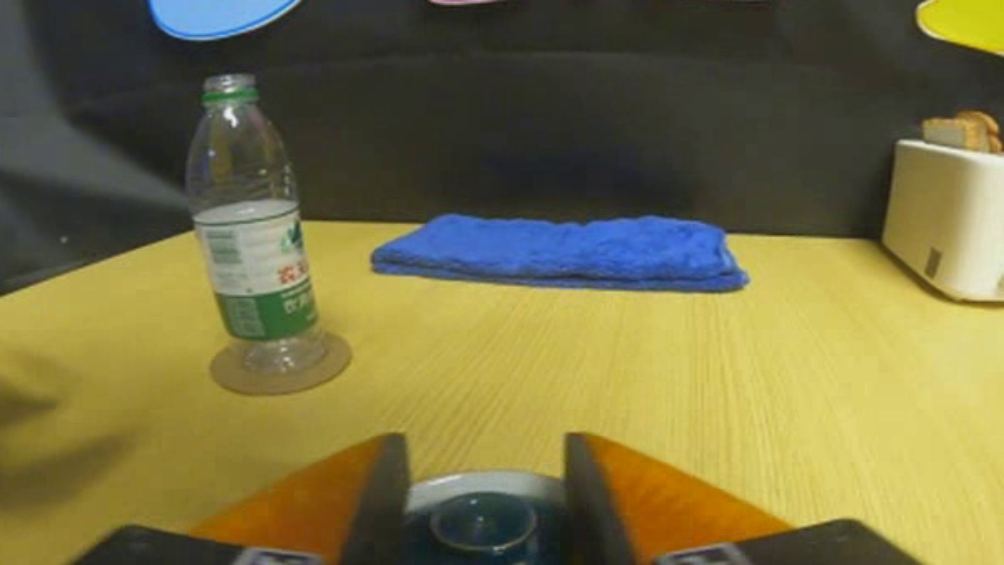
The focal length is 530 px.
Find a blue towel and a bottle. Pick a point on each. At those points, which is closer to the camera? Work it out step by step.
Blue towel: at (608, 255), depth ≈ 49.5 cm
Bottle: at (241, 176), depth ≈ 28.3 cm
Compare the depths: 28.3 < 49.5
Closer: bottle
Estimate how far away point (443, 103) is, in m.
0.597
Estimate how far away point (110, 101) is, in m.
0.692
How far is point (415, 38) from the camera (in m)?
0.563
